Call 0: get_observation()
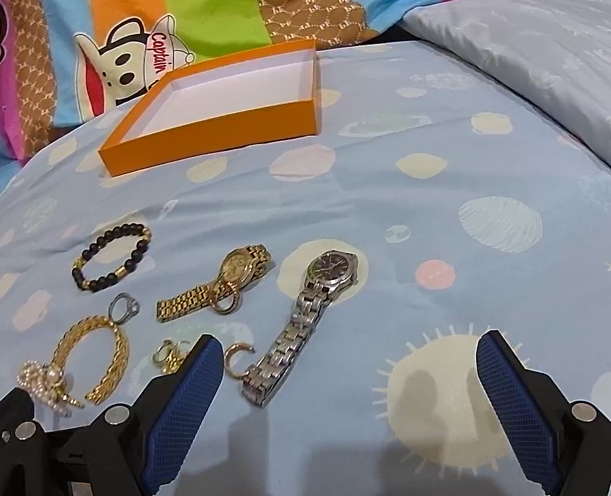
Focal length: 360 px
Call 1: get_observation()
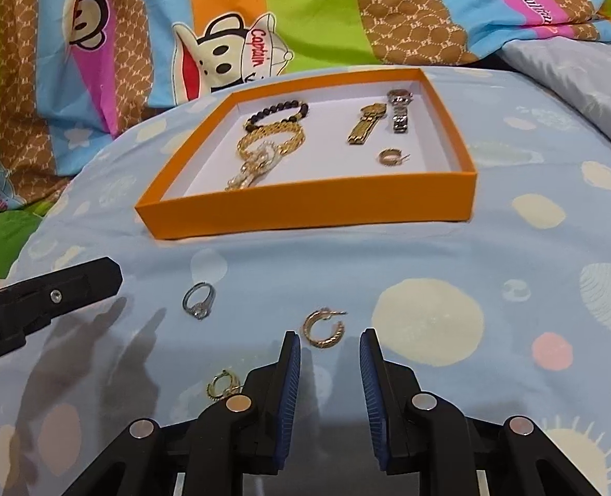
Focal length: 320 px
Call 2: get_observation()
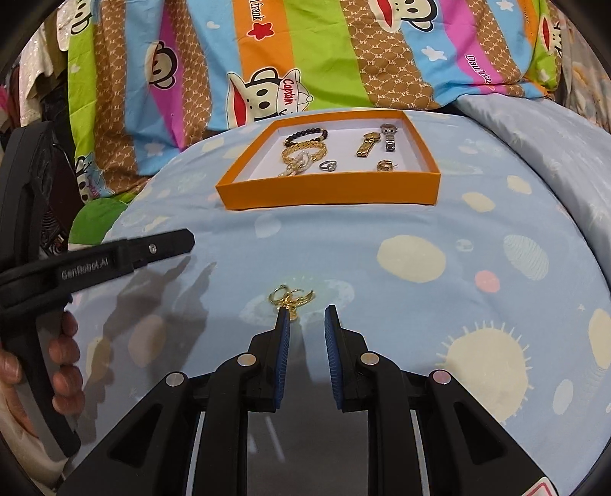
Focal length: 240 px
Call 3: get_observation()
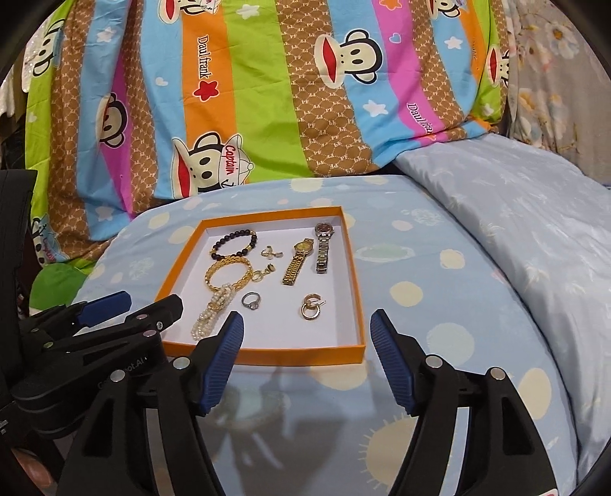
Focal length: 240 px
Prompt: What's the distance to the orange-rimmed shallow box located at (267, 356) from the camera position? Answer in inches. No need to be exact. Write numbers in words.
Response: Seven inches

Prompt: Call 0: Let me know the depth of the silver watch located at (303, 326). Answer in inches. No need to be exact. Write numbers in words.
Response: Six inches

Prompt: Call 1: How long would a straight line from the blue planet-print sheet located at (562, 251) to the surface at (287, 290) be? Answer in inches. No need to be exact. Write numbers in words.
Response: Six inches

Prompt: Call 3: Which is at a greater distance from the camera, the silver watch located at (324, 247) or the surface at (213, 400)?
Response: The silver watch located at (324, 247)

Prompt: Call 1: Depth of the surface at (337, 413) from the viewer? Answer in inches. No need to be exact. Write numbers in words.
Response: Four inches

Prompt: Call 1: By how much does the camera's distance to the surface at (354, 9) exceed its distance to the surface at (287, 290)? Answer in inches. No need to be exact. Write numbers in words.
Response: Ten inches

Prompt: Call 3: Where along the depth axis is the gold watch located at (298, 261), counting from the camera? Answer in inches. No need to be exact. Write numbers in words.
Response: Eleven inches

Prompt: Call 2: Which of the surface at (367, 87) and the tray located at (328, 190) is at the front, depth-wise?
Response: The tray located at (328, 190)

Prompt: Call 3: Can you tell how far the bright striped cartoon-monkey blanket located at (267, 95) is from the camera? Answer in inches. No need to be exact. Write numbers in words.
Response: Nineteen inches

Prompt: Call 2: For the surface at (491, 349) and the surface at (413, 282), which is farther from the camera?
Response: The surface at (413, 282)

